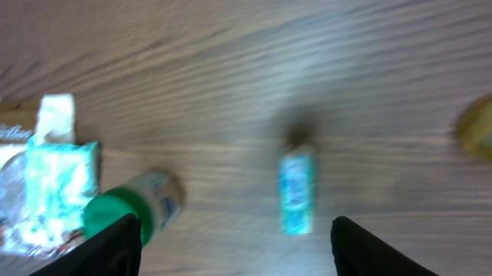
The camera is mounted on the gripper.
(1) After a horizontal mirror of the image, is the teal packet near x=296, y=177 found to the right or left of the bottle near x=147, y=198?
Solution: left
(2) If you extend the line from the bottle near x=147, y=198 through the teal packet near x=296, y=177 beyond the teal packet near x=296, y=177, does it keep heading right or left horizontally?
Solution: right
